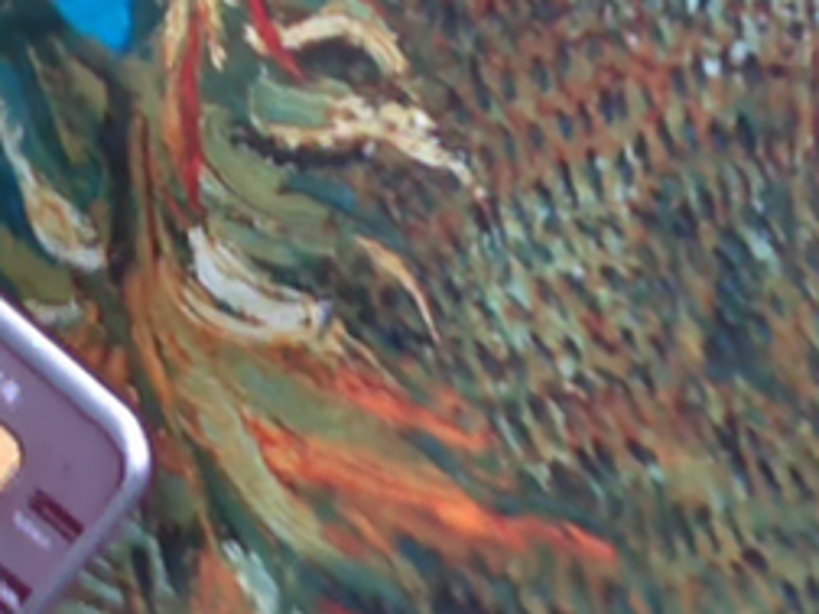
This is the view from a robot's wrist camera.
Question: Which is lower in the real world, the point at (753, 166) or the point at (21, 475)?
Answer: The point at (753, 166) is lower.

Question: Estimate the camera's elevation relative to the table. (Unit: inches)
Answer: The camera is at 16.4 inches.

